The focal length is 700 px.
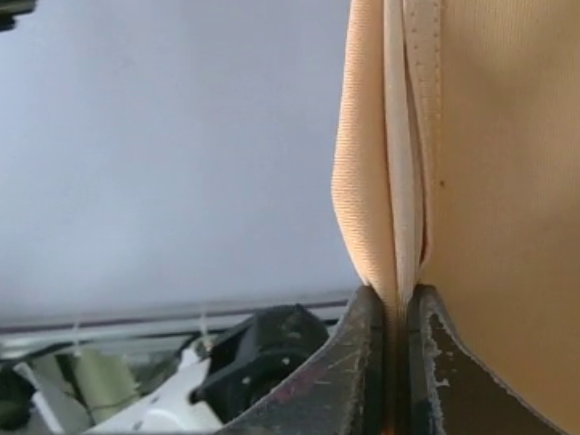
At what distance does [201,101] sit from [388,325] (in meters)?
0.562

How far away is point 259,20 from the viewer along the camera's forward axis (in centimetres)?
60.9

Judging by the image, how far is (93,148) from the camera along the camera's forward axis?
69.1 centimetres

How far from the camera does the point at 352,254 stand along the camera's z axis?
144 millimetres

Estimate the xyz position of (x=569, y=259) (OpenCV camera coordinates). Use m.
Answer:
(0.061, 0.009, 0.144)

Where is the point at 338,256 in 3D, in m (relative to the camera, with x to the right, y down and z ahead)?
(0.056, 0.043, 0.787)

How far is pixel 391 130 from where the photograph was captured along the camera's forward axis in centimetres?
13.6

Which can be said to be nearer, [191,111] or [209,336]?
[191,111]

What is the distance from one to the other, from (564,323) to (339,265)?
0.648m

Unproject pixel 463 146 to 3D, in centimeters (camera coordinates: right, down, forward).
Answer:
(3.6, -1.5, 13.9)

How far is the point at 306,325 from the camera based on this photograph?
0.448 m

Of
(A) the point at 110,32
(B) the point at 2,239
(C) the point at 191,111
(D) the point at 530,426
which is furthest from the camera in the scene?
(B) the point at 2,239

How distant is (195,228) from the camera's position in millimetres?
756

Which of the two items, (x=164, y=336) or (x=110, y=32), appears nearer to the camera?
(x=110, y=32)

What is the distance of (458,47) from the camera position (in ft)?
0.437

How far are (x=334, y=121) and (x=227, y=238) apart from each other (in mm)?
183

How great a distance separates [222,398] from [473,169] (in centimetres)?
30.9

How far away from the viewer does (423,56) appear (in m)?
0.133

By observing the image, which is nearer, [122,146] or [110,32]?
[110,32]

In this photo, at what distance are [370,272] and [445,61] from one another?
45 mm

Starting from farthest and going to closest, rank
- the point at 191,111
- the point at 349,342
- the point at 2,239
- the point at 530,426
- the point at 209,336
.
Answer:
1. the point at 209,336
2. the point at 2,239
3. the point at 191,111
4. the point at 349,342
5. the point at 530,426

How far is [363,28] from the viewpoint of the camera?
0.137 m

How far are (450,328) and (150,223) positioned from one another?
2.156 feet
